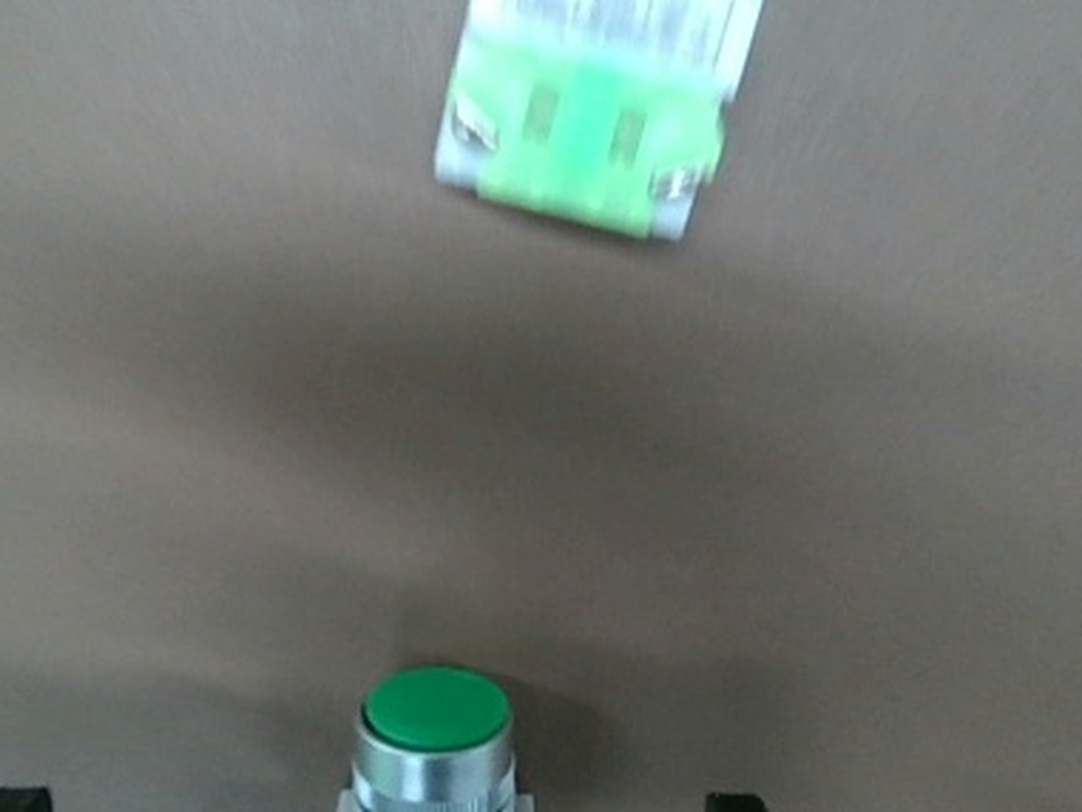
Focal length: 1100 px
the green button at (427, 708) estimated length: 1 in
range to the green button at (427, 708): 8 in
